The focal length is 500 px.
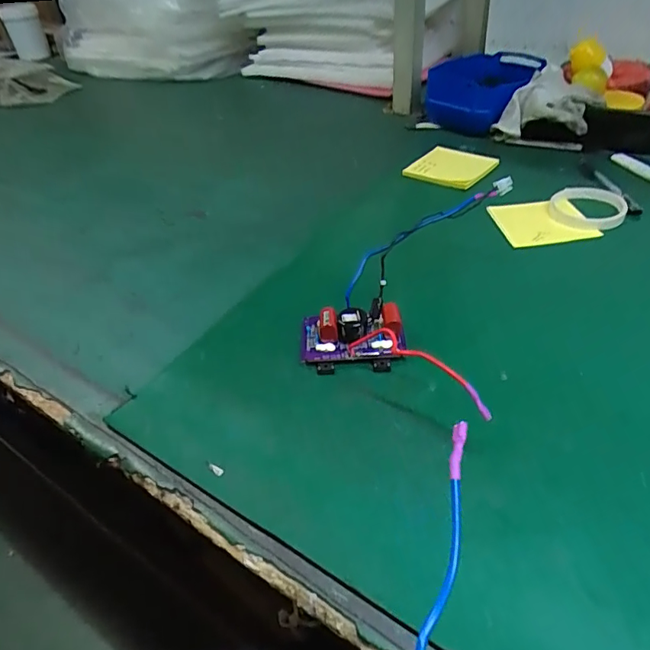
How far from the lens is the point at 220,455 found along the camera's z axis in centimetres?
39.1

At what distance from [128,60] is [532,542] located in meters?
1.505

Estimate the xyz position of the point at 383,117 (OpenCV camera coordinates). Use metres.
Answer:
(0.122, -0.432, 1.034)

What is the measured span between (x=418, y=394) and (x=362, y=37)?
993 mm

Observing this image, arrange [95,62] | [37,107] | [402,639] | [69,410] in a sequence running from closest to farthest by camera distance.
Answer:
[402,639] < [69,410] < [37,107] < [95,62]

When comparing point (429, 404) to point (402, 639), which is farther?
point (429, 404)

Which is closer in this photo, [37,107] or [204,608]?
[204,608]

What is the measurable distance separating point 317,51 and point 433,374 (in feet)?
3.318

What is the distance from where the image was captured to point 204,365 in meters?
0.468

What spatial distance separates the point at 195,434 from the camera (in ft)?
1.341

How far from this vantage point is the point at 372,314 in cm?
47.7

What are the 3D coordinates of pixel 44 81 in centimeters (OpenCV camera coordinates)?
(-71.9, -62.5, 127.1)

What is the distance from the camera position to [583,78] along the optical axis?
78.6cm

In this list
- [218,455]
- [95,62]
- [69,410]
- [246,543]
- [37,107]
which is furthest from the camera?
[95,62]

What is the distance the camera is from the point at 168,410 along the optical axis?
16.96 inches

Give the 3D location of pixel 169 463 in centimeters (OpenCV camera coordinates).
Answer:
(-12.3, 11.0, 39.3)

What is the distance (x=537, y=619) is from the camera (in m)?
0.294

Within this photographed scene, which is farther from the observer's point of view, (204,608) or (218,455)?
(204,608)

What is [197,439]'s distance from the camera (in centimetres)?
40.4

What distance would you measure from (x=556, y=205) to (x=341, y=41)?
714 mm

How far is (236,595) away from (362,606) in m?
0.572

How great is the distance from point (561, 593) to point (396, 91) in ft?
3.094

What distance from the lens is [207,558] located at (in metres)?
0.803
